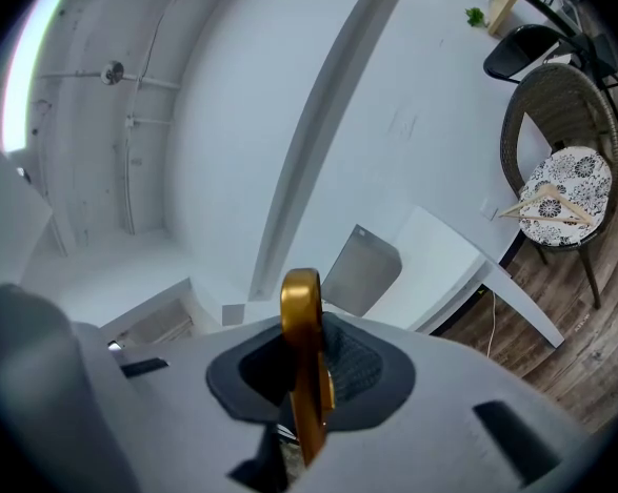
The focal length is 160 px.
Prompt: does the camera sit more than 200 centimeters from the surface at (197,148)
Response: No.

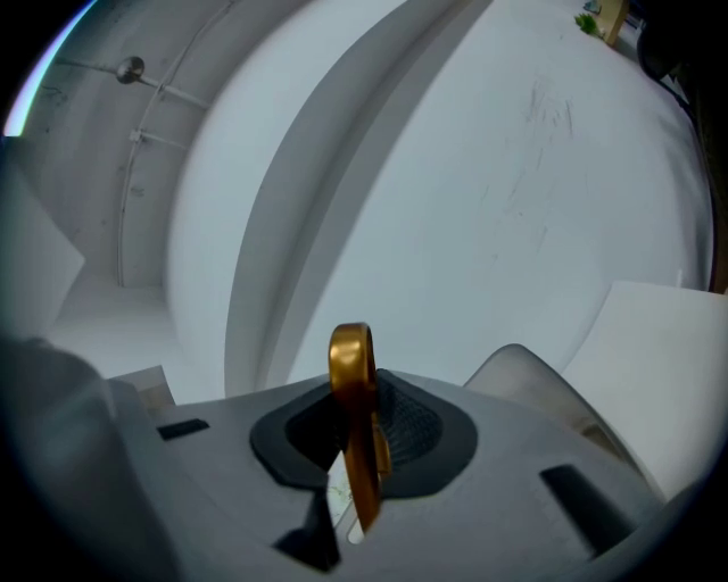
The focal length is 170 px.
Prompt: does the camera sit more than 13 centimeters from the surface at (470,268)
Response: Yes.

